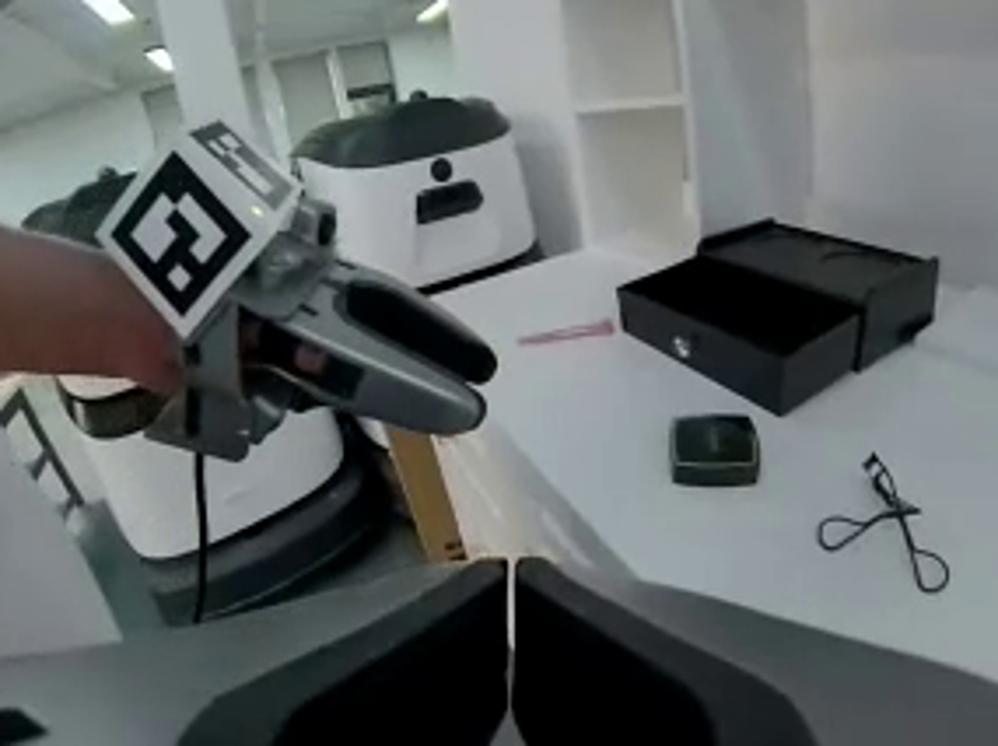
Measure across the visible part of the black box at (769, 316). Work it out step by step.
True span ≈ 29.3 cm
Opposite edges: (629, 284), (899, 346)
Span in pixels = √((899 - 629)² + (346 - 284)²) = 277 px
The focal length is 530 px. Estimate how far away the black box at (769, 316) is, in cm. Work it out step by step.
Depth = focal length × true span / span in pixels = 530 × 29.3 / 277 = 56.1 cm
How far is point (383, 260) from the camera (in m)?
1.149
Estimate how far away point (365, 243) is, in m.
1.142
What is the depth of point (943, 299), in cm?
52.1
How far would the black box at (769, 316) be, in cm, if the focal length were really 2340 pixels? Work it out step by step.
Depth = focal length × true span / span in pixels = 2340 × 29.3 / 277 = 247.5 cm
